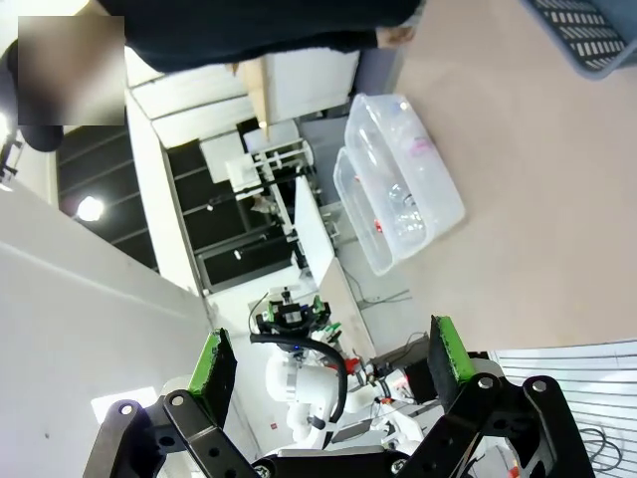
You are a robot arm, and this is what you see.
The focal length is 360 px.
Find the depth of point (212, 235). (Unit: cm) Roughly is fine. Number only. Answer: 492
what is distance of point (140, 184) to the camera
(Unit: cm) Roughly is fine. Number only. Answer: 478
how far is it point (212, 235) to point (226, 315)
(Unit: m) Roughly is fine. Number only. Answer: 1.12
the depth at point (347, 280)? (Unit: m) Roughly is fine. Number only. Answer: 2.08
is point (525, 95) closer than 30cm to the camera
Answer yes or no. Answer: no
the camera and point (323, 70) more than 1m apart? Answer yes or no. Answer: yes
